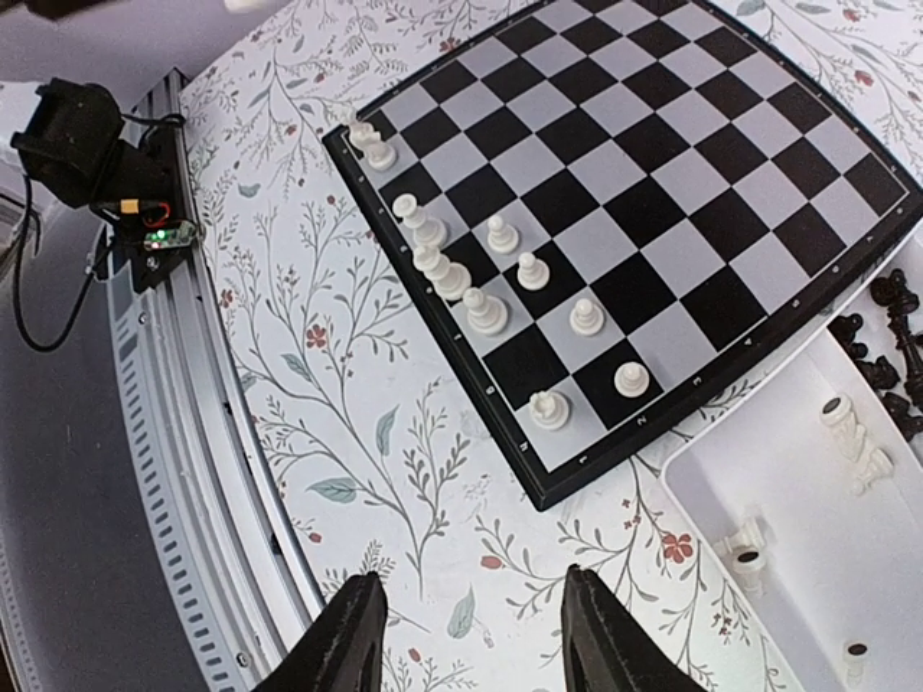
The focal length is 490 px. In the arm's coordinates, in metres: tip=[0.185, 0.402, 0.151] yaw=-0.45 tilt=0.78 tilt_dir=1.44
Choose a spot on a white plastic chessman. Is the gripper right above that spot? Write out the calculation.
White plastic chessman: pixel (488, 313)
Going straight down, the gripper lands at: (557, 530)
Offset right in the image ≈ -0.023 m
Offset up in the image ≈ 0.101 m
Image right, in the arm's axes = (cos(yaw), sin(yaw)) = (cos(-0.45), sin(-0.45)) = (0.900, -0.435)
Image up, in the arm's axes = (-sin(yaw), cos(yaw)) = (0.435, 0.900)
Move = offset right * image right + offset up * image up = -0.023 * (0.900, -0.435) + 0.101 * (0.435, 0.900) = (0.023, 0.101) m
New position = tip + move = (0.185, 0.402) + (0.023, 0.101) = (0.208, 0.503) m
Length of the move = sqrt(0.023^2 + 0.101^2) = 0.104 m
Lined up (within 0.02 m)? 0.104 >= 0.02, so no
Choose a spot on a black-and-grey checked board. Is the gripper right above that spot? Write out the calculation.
Black-and-grey checked board: pixel (690, 188)
Going straight down, the gripper lands at: (557, 530)
Offset right in the image ≈ 0.085 m
Offset up in the image ≈ 0.163 m
Image right, in the arm's axes = (cos(yaw), sin(yaw)) = (cos(-0.45), sin(-0.45)) = (0.900, -0.435)
Image up, in the arm's axes = (-sin(yaw), cos(yaw)) = (0.435, 0.900)
Move = offset right * image right + offset up * image up = 0.085 * (0.900, -0.435) + 0.163 * (0.435, 0.900) = (0.147, 0.110) m
New position = tip + move = (0.185, 0.402) + (0.147, 0.110) = (0.332, 0.512) m
Length of the move = sqrt(0.147^2 + 0.110^2) = 0.184 m
Lined up (within 0.02 m)? 0.184 >= 0.02, so no
